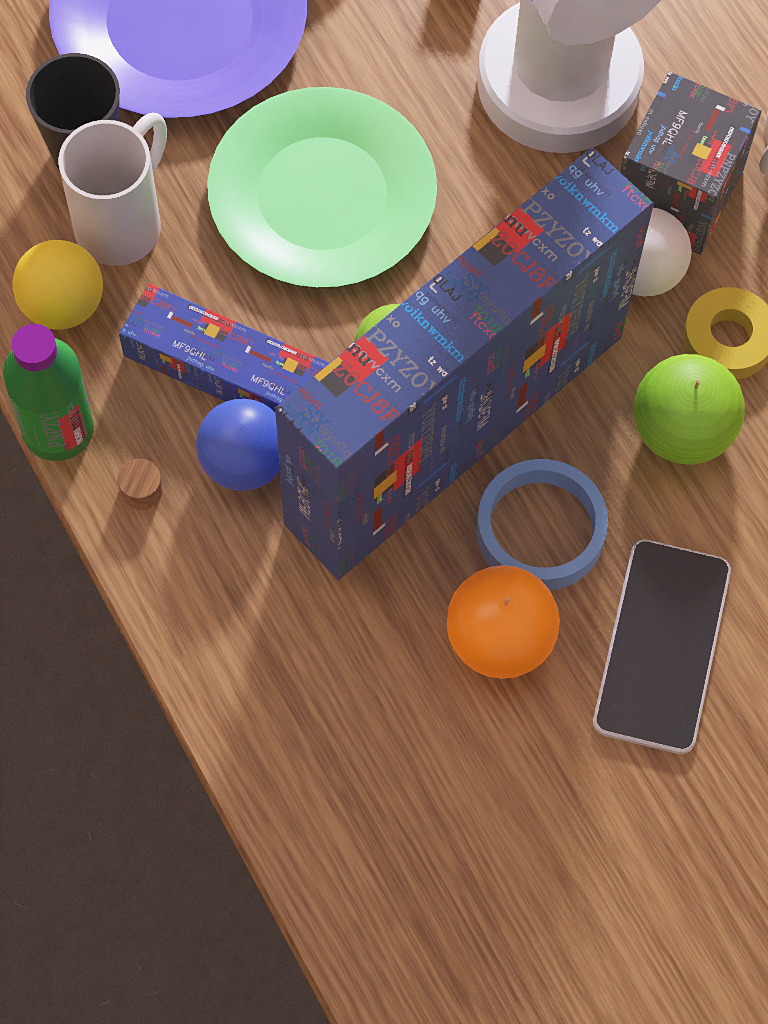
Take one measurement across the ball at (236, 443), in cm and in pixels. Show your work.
Physical size ≈ 6.4 cm
Opposite edges: (233, 400), (240, 490)
Size in the image = sqrt((240 - 233)^2 + (490 - 400)^2) = 90 px
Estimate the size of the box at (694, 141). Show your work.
Physical size ≈ 9.5 cm
Opposite edges: (661, 208), (719, 93)
Size in the image = sqrt((719 - 661)^2 + (208 - 93)^2) = 129 px
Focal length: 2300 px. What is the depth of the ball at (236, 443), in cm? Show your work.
Depth = focal length * physical size / size in the image = 2300 * 6.4 / 90 = 163.6 cm
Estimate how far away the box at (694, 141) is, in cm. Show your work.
Depth = focal length * physical size / size in the image = 2300 * 9.5 / 129 = 169.4 cm
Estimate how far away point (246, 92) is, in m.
1.79
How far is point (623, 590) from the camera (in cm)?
165.4
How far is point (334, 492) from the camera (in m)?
1.51
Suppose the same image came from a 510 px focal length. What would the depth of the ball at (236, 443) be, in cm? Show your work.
Depth = focal length * physical size / size in the image = 510 * 6.4 / 90 = 36.3 cm
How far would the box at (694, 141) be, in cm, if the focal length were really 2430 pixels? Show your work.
Depth = focal length * physical size / size in the image = 2430 * 9.5 / 129 = 179.0 cm
